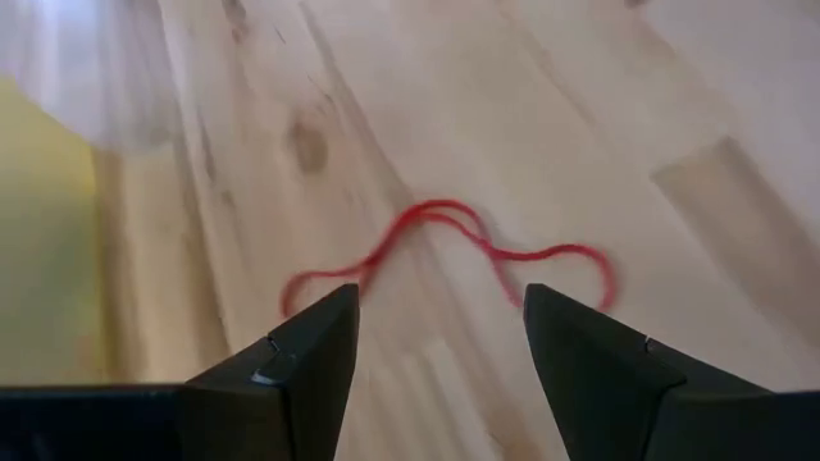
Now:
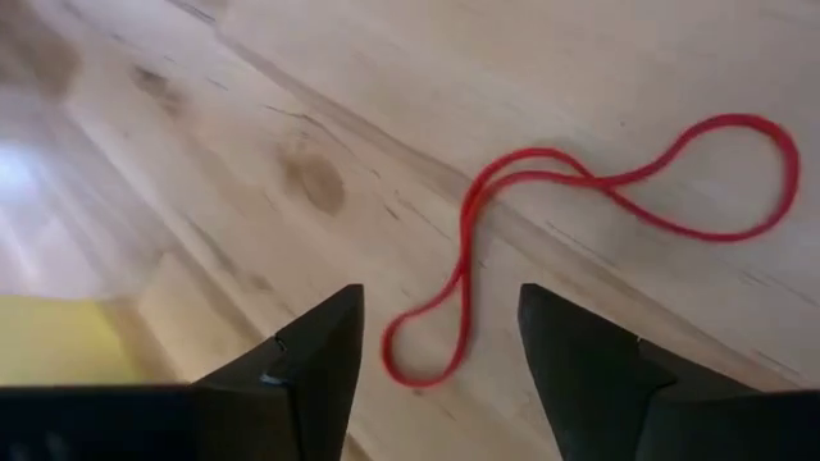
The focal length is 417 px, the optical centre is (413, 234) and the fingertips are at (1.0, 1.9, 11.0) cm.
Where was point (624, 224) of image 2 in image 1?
[490, 286]
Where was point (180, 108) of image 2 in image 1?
[244, 39]
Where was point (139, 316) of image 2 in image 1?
[119, 175]
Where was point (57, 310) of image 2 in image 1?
[58, 134]
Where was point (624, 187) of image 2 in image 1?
[504, 262]
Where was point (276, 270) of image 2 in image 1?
[245, 195]
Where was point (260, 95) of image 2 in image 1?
[306, 63]
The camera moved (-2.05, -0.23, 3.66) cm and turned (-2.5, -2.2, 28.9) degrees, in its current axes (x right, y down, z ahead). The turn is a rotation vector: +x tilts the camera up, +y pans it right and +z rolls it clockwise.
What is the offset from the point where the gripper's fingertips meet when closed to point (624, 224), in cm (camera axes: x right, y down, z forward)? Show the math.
Match in image 1: (490, 286)
Lens distortion: small
Corrected for the turn = (490, 286) rotated by (2.5, 2.2, -28.9) degrees = (517, 221)
Disparity in x = 517 - 624 = -107 px
Pixels from centre = 517 - 413 = 104 px
Depth = (focal length * move right - pixels from centre * move ahead) / disparity = (417 * (-2.05) - 104 * 3.66) / (-107) = (-854.85 - 380.64) / (-107) = -1235.49 / (-107) = 11.5 cm
Right of the camera = (x - centre x) * depth / focal length = (624 - 413) * 11.5 / 417 = 5.8 cm
Down from the camera = (y - centre y) * depth / focal length = (224 - 234) * 11.5 / 417 = -0.3 cm
From the fingertips = (right, down, depth) - fingertips = (5.8, -0.3, 11.5) - (1.0, 1.9, 11.0) = (4.8, -2.2, 0.5) cm
Is that point where the fingertips would close? no
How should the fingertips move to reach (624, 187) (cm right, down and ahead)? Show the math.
Match in image 1: (504, 262)
Lens distortion: small
Corrected for the turn = (504, 262) rotated by (2.5, 2.2, -28.9) degrees = (518, 193)
Disparity in x = 518 - 624 = -106 px
Pixels from centre = 518 - 413 = 105 px
Depth = (focal length * move right - pixels from centre * move ahead) / disparity = (417 * (-2.05) - 105 * 3.66) / (-106) = (-854.85 - 384.3) / (-106) = -1239.15 / (-106) = 11.7 cm
Right of the camera = (x - centre x) * depth / focal length = (624 - 413) * 11.7 / 417 = 5.9 cm
Down from the camera = (y - centre y) * depth / focal length = (187 - 234) * 11.7 / 417 = -1.3 cm
From the fingertips = (right, down, depth) - fingertips = (5.9, -1.3, 11.7) - (1.0, 1.9, 11.0) = (4.9, -3.2, 0.7) cm
Is that point where the fingertips would close? no
